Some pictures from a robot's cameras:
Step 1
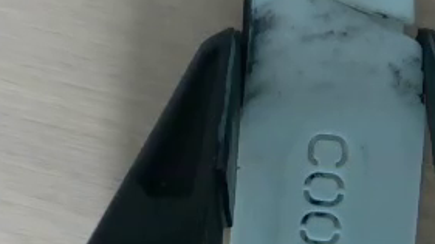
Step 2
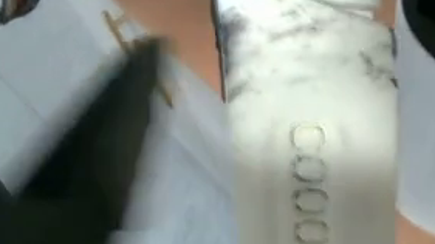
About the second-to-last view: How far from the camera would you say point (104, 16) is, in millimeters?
Somewhere near 135 millimetres.
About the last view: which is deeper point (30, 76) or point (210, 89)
It would be point (30, 76).
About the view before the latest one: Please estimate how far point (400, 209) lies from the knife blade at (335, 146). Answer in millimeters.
Best guess: 21 millimetres.
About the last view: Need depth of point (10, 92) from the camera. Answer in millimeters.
1131 millimetres.
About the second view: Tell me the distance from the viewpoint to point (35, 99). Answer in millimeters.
Approximately 1179 millimetres.
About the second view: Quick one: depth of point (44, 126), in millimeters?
I'd estimate 1244 millimetres.
